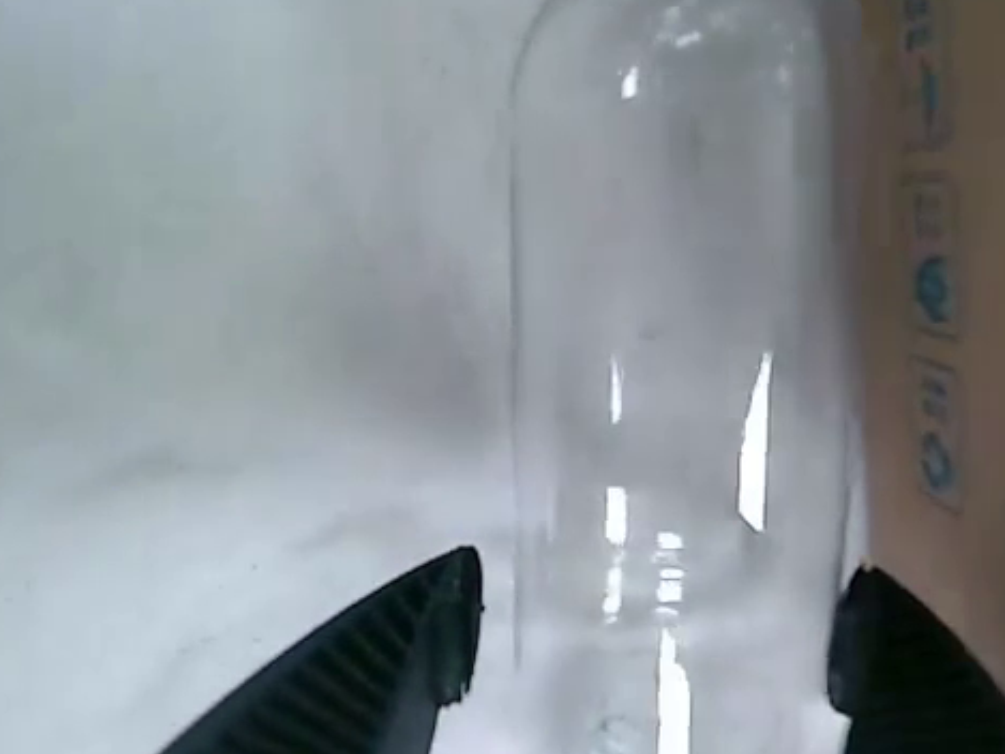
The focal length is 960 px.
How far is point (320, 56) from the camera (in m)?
0.135
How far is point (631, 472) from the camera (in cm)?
15.9
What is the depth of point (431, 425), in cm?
15.1
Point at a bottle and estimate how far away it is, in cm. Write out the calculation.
Location: (682, 373)
Endpoints: (515, 353), (847, 353)
Size in pixels = 847 - 515 = 332 px
Actual size ~ 5.4 cm
Depth = focal length * actual size / size in pixels = 960 * 5.4 / 332 = 15.6 cm
